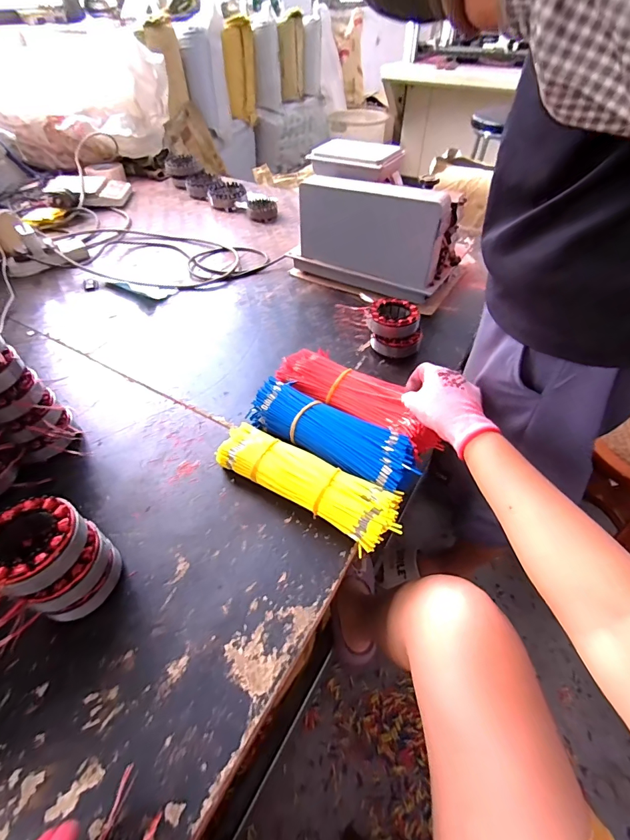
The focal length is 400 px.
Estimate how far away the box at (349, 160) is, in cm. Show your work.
Opposite edges: (306, 155), (400, 166)
True size ≈ 19.5 cm
Apparent size = √((400 - 306)² + (166 - 155)²) = 95 px
Distance from the camera = focal length × true size / apparent size = 400 × 19.5 / 95 = 82.1 cm
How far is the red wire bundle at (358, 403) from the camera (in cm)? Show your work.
Opposite edges: (284, 358), (441, 445)
True size ≈ 26.6 cm
Apparent size = √((441 - 284)² + (445 - 358)²) = 179 px
Distance from the camera = focal length × true size / apparent size = 400 × 26.6 / 179 = 59.4 cm
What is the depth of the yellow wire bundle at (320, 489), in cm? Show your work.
Opposite edges: (217, 449), (401, 533)
True size ≈ 25.8 cm
Apparent size = √((401 - 217)² + (533 - 449)²) = 202 px
Distance from the camera = focal length × true size / apparent size = 400 × 25.8 / 202 = 51.1 cm
